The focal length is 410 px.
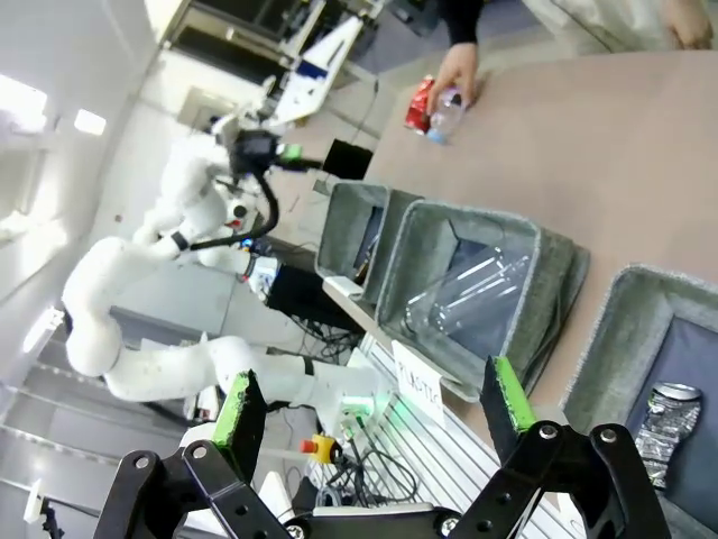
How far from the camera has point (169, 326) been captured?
4.346 m

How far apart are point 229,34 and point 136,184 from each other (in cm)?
223.6

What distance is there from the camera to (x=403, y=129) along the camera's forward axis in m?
0.976

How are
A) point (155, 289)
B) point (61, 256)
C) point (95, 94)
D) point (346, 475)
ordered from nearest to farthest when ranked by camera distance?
point (346, 475), point (95, 94), point (61, 256), point (155, 289)

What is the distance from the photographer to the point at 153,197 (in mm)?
4457

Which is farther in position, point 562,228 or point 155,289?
point 155,289

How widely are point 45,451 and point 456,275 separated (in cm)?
369.3

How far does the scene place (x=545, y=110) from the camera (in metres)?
0.572

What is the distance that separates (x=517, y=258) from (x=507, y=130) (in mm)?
246

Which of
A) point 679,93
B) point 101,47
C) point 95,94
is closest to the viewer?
point 679,93

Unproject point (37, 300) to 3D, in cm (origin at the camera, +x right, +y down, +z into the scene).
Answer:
(-311.6, 22.1, 310.2)

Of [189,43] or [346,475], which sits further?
[189,43]

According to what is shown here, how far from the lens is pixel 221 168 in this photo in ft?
2.583

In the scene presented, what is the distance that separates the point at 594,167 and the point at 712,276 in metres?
0.227

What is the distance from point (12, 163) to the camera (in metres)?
2.140

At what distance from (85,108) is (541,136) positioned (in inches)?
156.09

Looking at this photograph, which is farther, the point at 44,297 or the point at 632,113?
the point at 44,297

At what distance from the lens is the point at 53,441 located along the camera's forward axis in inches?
103.98

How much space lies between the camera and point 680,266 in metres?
0.339

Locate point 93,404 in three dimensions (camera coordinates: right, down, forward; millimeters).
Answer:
(-2516, 1205, 3187)

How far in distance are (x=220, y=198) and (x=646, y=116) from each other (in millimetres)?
804

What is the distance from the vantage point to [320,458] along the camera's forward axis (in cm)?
101.8

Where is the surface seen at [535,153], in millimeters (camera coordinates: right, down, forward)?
(273, -192, 574)
